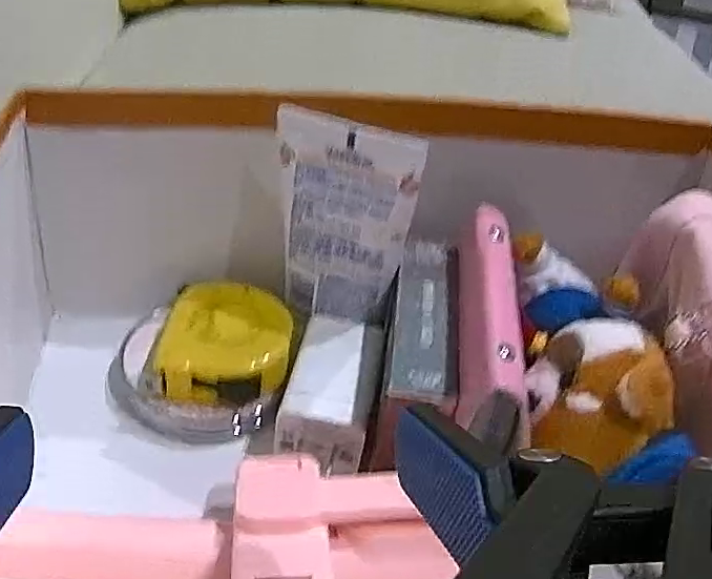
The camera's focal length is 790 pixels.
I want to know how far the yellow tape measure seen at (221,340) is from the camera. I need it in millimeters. 299 mm
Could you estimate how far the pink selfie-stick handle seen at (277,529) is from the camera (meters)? 0.23 m
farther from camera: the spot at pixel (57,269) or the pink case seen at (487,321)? the spot at pixel (57,269)
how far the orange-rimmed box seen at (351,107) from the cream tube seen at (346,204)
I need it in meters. 0.04 m
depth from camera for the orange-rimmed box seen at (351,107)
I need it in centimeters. 29 cm
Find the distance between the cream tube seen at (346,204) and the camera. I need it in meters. 0.29 m
